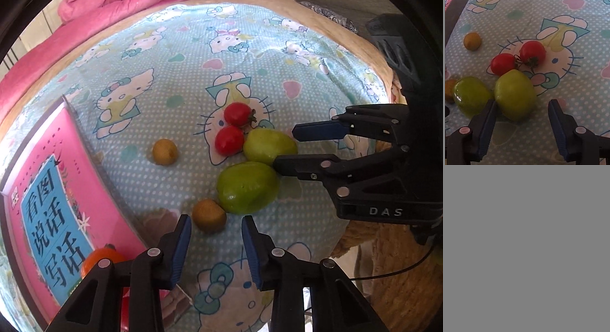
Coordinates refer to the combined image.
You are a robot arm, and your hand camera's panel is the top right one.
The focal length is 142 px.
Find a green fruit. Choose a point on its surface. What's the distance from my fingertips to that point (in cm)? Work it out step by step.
Where the fingertips would meet: pixel (524, 105), depth: about 12.9 cm
Green fruit: pixel (514, 93), depth: about 11.9 cm
Ahead = object depth - fingertip depth = 11.9 - 12.9 = -1.0 cm
Right of the fingertips: about -0.8 cm
Down from the fingertips: about -1.3 cm
Total distance = sqrt(ahead^2 + right^2 + down^2) = sqrt((-1.0)^2 + (-0.8)^2 + (-1.3)^2) = 1.8 cm
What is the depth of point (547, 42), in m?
0.171
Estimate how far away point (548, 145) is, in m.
0.112
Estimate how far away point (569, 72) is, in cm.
14.6
